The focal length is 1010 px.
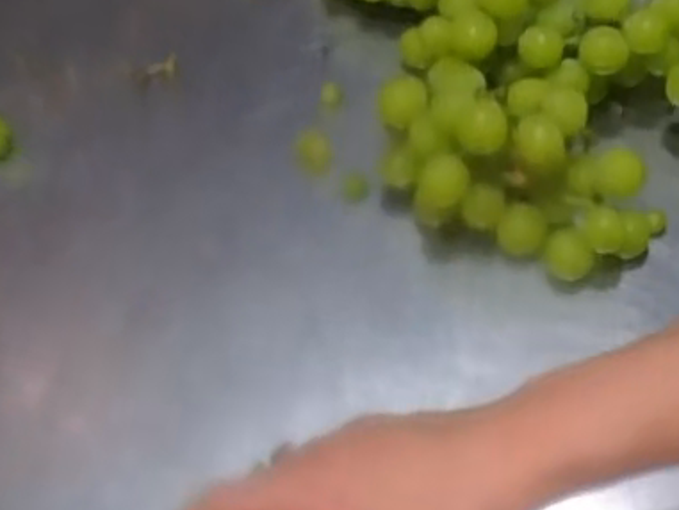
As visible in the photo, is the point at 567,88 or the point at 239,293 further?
the point at 239,293

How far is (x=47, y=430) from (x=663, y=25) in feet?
1.298

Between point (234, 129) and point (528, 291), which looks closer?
point (528, 291)

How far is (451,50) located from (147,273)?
0.719 ft

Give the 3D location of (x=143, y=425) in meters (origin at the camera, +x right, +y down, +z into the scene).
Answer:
(-0.100, 0.087, 0.542)

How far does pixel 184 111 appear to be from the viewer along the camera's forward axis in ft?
2.224

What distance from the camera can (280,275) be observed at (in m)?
0.588

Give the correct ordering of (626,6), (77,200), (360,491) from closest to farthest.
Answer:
1. (360,491)
2. (626,6)
3. (77,200)

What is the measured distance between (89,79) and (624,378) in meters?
0.466

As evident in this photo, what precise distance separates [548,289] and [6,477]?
292 mm

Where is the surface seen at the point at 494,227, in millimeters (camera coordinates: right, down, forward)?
(84, -15, 543)

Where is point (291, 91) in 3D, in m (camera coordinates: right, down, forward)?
(-0.031, -0.105, 0.654)

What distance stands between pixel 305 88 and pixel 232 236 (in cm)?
10.8

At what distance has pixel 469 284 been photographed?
21.46 inches

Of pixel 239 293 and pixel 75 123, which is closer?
pixel 239 293

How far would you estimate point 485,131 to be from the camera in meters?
0.496

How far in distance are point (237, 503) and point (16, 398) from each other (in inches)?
8.91

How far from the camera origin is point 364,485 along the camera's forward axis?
14.25 inches

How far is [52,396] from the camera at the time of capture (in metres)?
0.556

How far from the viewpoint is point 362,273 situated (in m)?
0.570

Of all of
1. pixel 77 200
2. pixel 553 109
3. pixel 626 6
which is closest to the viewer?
pixel 553 109

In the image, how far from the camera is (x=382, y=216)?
0.588 meters

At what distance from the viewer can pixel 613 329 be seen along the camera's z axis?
516 mm
